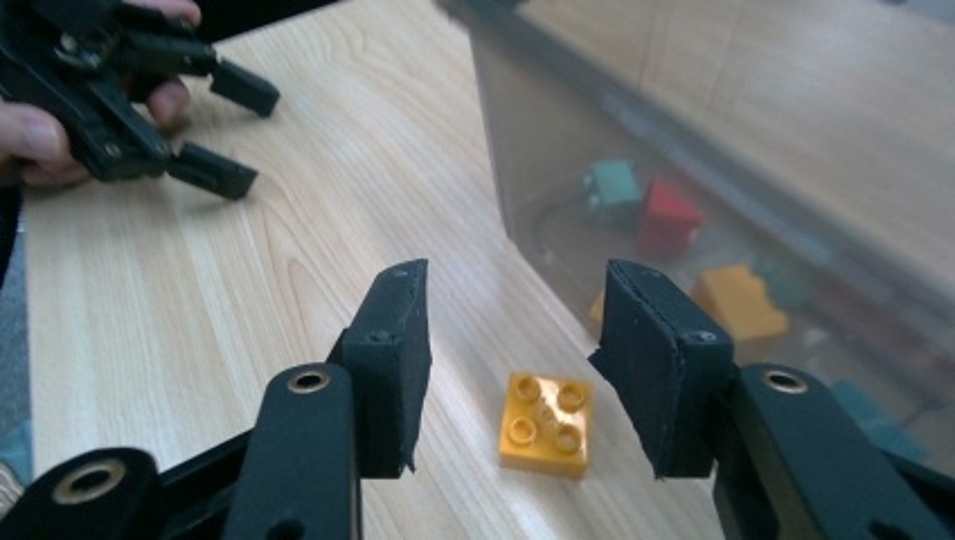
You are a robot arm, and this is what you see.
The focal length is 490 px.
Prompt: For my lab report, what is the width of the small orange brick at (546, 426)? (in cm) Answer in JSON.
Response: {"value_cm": 3.1}

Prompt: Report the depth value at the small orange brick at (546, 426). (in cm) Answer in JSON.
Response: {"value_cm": 17.5}

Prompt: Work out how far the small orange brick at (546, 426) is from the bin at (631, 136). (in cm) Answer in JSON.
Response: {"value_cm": 11.1}

